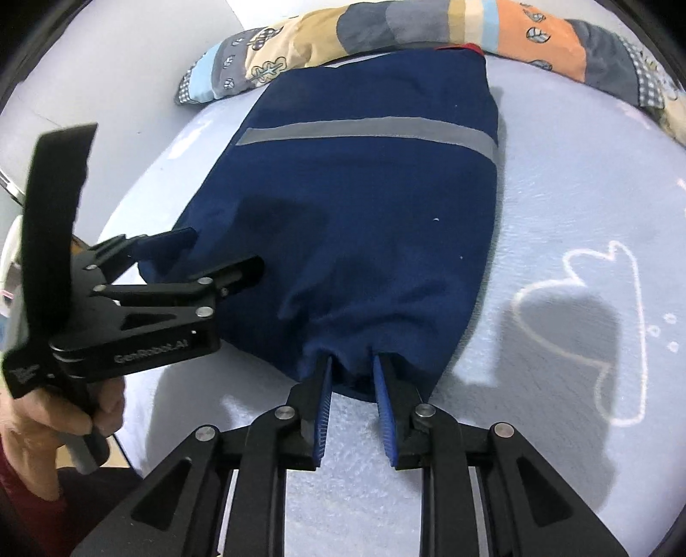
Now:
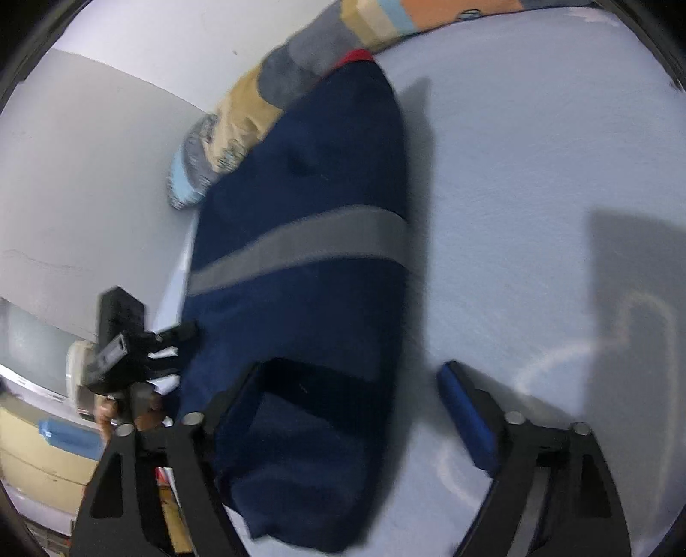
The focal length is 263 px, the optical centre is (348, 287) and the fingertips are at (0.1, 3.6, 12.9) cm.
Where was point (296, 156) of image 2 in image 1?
[417, 83]
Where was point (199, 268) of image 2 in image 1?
[268, 126]
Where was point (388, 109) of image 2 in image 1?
[489, 91]
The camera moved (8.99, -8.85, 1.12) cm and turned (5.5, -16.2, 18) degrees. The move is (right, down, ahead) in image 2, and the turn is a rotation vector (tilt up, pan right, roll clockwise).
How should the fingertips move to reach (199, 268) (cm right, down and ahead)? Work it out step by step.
Match in image 1: (268, 126)
Lens distortion: significant, but it mostly cancels in the depth
Corrected for the turn = (268, 126) rotated by (-5.5, 16.2, -18) degrees = (309, 185)
Disparity in x = 309 - 199 = 110 px
Pixels from centre = 309 - 348 = -39 px
Depth = (focal length * move right - pixels from centre * move ahead) / disparity = (263 * 8.99 - (-39) * 1.12) / 110 = (2364.37 - (-43.68)) / 110 = 2408.05 / 110 = 21.9 cm
Right of the camera: about -14.1 cm
Down from the camera: about -1.9 cm
From the fingertips = (right, down, depth) - fingertips = (-14.1, -1.9, 21.9) - (0.1, 3.6, 12.9) = (-14.2, -5.5, 9.0) cm
Would the fingertips close on that exact spot? no
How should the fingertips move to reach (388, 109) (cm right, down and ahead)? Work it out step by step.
Match in image 1: (489, 91)
Lens distortion: too large to triangulate
Estimated depth: about 13.9 cm
Right of the camera: about 2.6 cm
Down from the camera: about -11.4 cm
From the fingertips = (right, down, depth) - fingertips = (2.6, -11.4, 13.9) - (0.1, 3.6, 12.9) = (2.5, -15.0, 1.0) cm
Would the fingertips close on that exact spot? no
